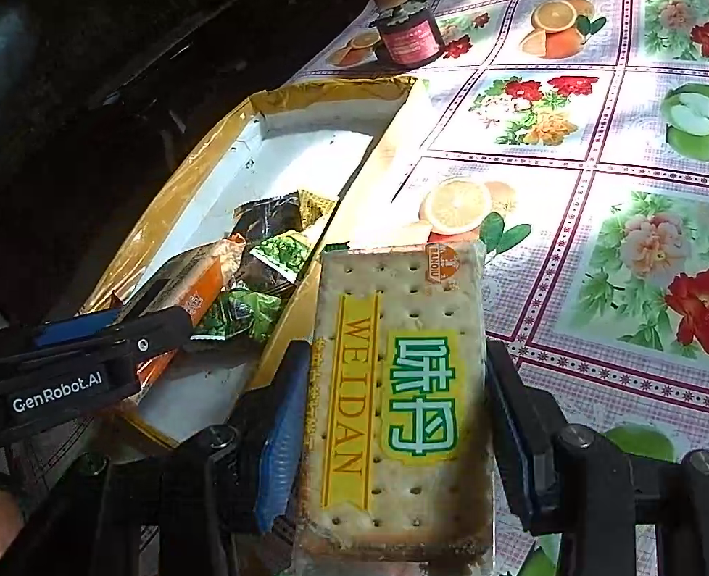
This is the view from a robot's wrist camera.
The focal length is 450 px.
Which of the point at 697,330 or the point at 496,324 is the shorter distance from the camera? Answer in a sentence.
For the point at 697,330 versus the point at 496,324, closer to the camera is the point at 697,330.
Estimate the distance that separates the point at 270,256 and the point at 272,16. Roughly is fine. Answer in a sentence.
A straight line from the point at 270,256 to the point at 272,16 would be 75 inches long.
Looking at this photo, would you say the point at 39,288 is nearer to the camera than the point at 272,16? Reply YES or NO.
NO
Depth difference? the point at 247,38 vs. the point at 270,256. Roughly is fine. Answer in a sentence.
The front-to-back separation from the point at 270,256 back to the point at 247,38 is 58 inches.
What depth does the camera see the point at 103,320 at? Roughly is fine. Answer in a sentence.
The estimated depth of the point at 103,320 from the camera is 9 inches.
